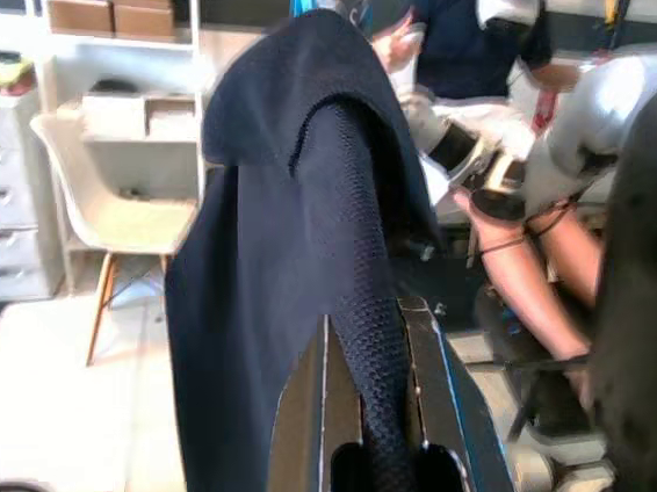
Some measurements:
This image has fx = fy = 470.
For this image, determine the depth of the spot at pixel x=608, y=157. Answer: 38.3 cm.
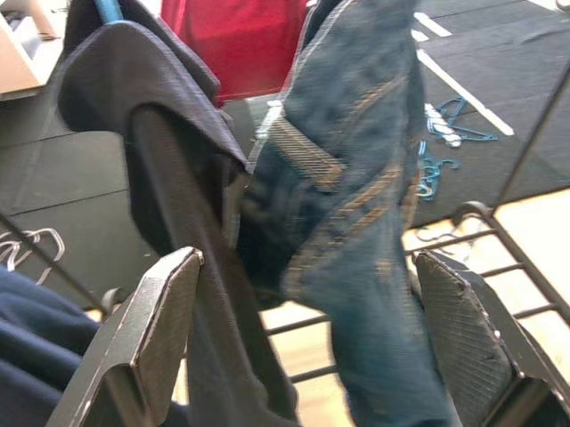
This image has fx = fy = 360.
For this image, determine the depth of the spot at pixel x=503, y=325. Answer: 7.4 cm.
